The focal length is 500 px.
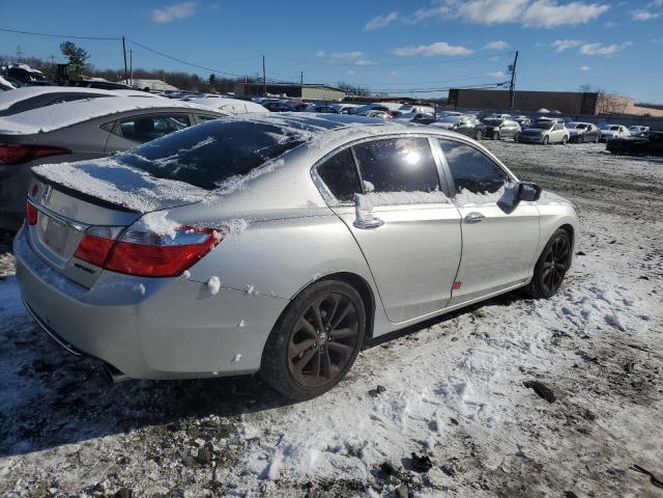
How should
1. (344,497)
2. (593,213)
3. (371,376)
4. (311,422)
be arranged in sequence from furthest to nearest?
(593,213) → (371,376) → (311,422) → (344,497)

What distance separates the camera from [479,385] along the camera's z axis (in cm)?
324

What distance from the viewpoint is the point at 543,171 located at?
52.9 ft

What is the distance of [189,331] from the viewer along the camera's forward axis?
235 centimetres

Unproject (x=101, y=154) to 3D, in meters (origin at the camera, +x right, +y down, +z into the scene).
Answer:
(-2.24, -0.92, 4.90)

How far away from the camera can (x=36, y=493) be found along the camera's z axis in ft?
7.15

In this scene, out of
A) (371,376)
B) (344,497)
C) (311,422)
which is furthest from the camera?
(371,376)

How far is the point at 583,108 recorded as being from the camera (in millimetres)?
78438

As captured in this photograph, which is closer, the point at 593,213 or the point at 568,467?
the point at 568,467

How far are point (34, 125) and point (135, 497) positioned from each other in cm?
398

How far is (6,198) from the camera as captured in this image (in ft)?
14.6

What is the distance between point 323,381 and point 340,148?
54.8 inches

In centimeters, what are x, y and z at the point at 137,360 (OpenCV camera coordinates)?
(-90, 51, 233)

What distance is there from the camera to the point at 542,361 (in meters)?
3.64

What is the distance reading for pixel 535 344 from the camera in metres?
3.89

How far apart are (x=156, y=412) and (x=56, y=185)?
1.34m

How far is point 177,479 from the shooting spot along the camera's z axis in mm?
2320

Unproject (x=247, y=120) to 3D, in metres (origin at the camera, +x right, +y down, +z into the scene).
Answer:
(-0.58, -0.89, 3.49)

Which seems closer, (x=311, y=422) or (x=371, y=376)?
(x=311, y=422)

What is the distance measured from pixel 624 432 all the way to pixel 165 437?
256 centimetres

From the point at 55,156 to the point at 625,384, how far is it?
16.5 feet

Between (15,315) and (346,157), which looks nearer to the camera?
(346,157)

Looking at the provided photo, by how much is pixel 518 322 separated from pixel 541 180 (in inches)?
432
